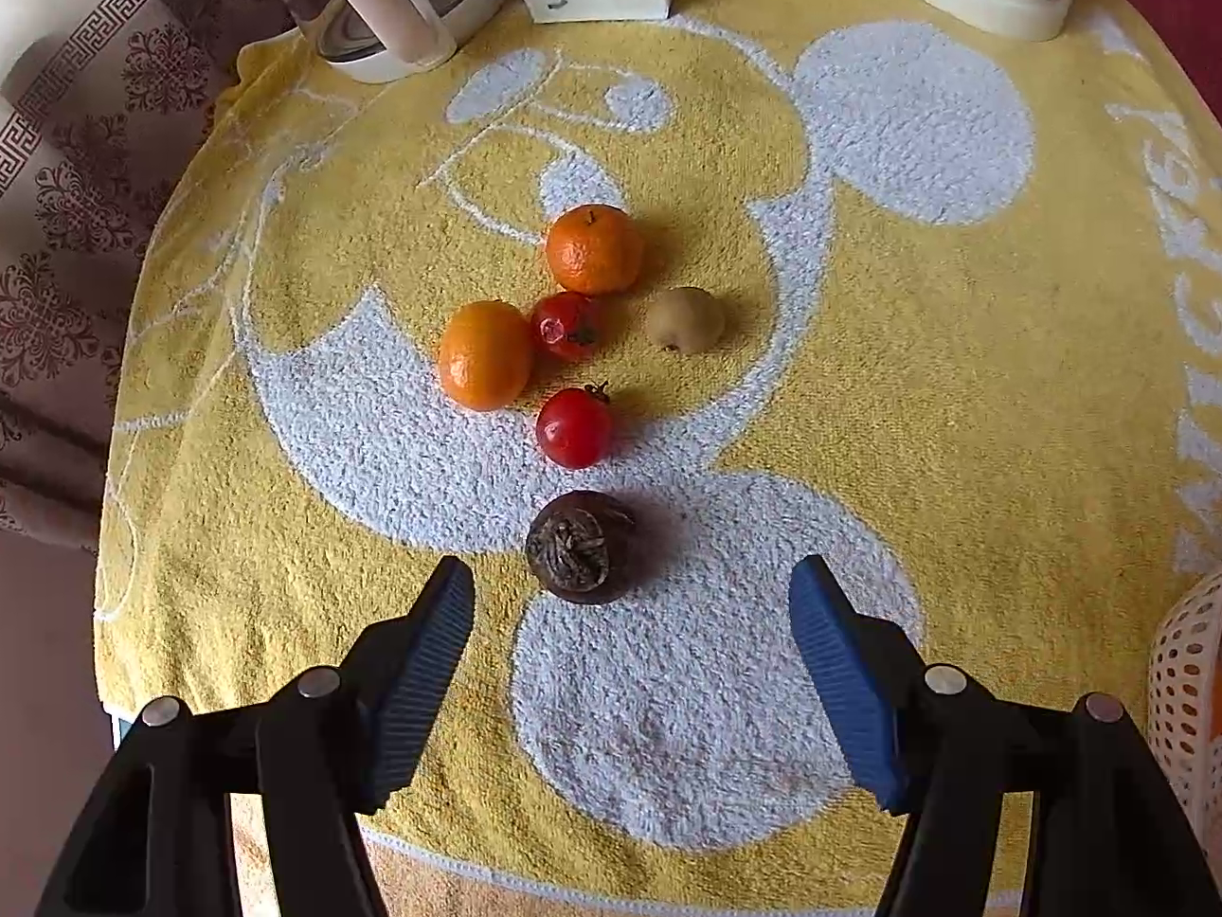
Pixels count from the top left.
To crop the dark brown fruit at (581, 546) out of the photo while keeping the kiwi at (686, 320), which edge should you trim from: top or bottom?
Bottom.
If an object sitting exactly at the photo's centre swapped places with the yellow towel at (963, 386), which way would the yellow towel at (963, 386) move, right or left?
Left.
